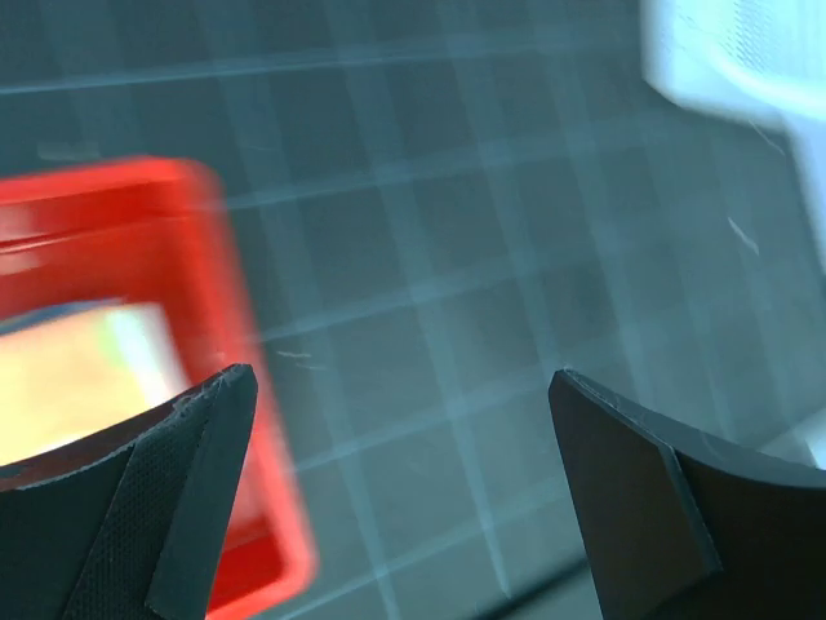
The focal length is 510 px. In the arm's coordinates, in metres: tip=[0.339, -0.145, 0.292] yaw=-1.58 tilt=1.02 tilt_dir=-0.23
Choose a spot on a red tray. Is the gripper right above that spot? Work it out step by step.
Red tray: at (130, 231)
Going straight down, the gripper lands at: (290, 368)
Gap right in the picture ≈ -0.120 m
Gap up in the picture ≈ 0.101 m
Picture right, in the arm's axes = (cos(yaw), sin(yaw)) = (cos(-1.58), sin(-1.58)) = (-0.009, -1.000)
Picture up, in the arm's axes = (-sin(yaw), cos(yaw)) = (1.000, -0.009)
Move = gap right · picture right + gap up · picture up = -0.120 · (-0.009, -1.000) + 0.101 · (1.000, -0.009) = (0.102, 0.119) m
New position = tip + move = (0.339, -0.145) + (0.102, 0.119) = (0.441, -0.026) m
Distance to move = √(0.102² + 0.119²) = 0.157 m
Lined up (within 0.02 m)? 0.157 ≥ 0.02, so no
